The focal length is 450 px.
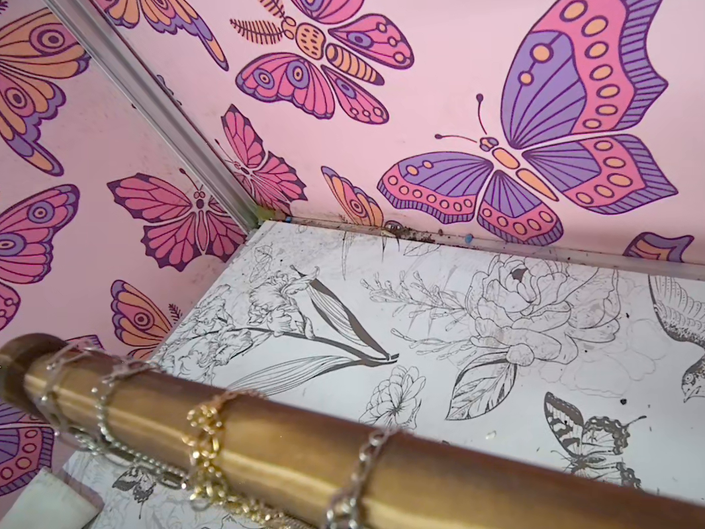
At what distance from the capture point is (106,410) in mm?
124

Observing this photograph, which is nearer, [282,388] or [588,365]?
[588,365]

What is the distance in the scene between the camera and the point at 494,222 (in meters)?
0.45

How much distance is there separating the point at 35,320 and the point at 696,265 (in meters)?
0.71

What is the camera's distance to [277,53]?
465 mm

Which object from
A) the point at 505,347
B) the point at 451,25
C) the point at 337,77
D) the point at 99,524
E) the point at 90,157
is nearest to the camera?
the point at 451,25

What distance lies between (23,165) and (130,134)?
4.63 inches

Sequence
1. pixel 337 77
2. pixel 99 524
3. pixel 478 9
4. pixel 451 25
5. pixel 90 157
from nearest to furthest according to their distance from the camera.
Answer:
pixel 478 9
pixel 451 25
pixel 337 77
pixel 99 524
pixel 90 157

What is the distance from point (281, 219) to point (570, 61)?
19.44 inches

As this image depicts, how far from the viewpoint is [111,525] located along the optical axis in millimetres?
465

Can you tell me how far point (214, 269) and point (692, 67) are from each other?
669 millimetres

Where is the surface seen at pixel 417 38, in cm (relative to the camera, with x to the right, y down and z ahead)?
(5.3, -16.6, 35.2)

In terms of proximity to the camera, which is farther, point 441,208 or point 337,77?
point 441,208

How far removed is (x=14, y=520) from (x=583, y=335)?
595mm

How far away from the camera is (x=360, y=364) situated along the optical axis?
0.43 metres

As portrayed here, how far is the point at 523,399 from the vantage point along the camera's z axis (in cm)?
32.0

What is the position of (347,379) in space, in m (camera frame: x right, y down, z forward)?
(-0.002, 0.101, 0.425)

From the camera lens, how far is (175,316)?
71.9cm

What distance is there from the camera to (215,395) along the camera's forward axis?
10.5 centimetres

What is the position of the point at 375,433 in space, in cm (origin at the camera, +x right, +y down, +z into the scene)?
(0.5, 2.9, 8.3)

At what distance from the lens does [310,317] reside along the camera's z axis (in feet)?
1.67

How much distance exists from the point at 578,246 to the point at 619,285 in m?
0.07

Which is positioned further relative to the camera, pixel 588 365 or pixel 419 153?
pixel 419 153
